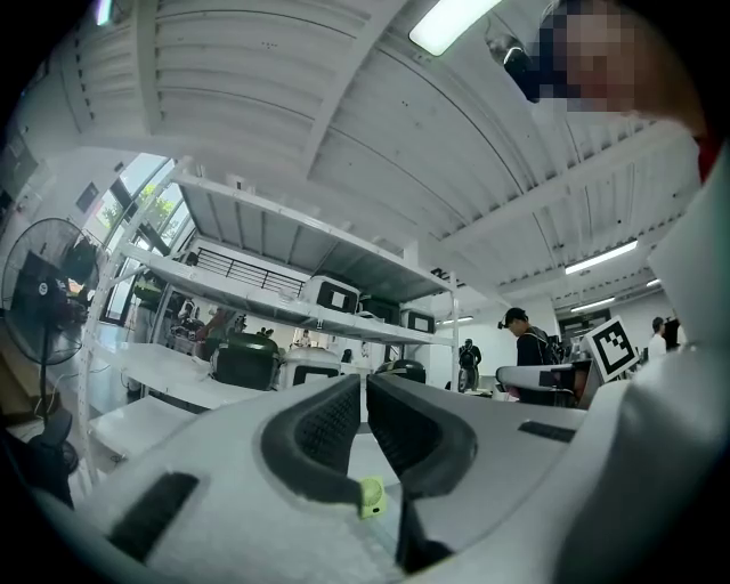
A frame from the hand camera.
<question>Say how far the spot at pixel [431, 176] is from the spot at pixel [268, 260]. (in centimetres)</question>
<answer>168cm</answer>
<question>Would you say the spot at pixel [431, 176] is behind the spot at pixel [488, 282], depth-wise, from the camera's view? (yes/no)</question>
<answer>No</answer>
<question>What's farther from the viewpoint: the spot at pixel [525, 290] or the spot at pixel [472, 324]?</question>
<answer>The spot at pixel [472, 324]</answer>
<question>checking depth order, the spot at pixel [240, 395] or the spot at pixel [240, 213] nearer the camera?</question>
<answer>The spot at pixel [240, 395]</answer>
